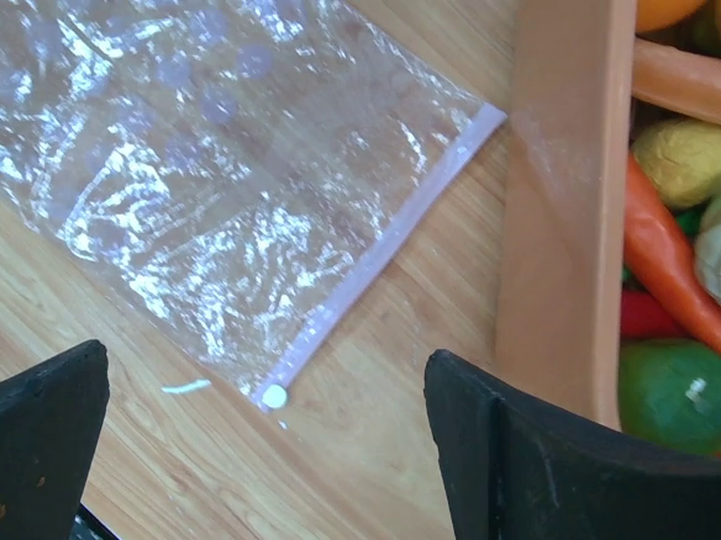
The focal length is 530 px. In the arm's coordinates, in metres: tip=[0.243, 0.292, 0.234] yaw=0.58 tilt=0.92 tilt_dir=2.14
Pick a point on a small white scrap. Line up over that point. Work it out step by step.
Small white scrap: at (201, 382)
Going straight down, the gripper lands at: (278, 332)
Error right in the picture ≈ -0.054 m
Error up in the picture ≈ -0.034 m
Picture right, in the arm's axes = (cos(yaw), sin(yaw)) = (cos(0.58), sin(0.58)) = (0.836, 0.548)
Picture up, in the arm's axes = (-sin(yaw), cos(yaw)) = (-0.548, 0.836)
Move = error right × picture right + error up × picture up = -0.054 × (0.836, 0.548) + (-0.034) × (-0.548, 0.836) = (-0.027, -0.058) m
Goal = tip + move = (0.243, 0.292) + (-0.027, -0.058) = (0.216, 0.234) m
Length of the move = √((-0.027)² + (-0.058)²) = 0.064 m
Lined up to begin with (within 0.02 m)? 0.064 ≥ 0.02, so no
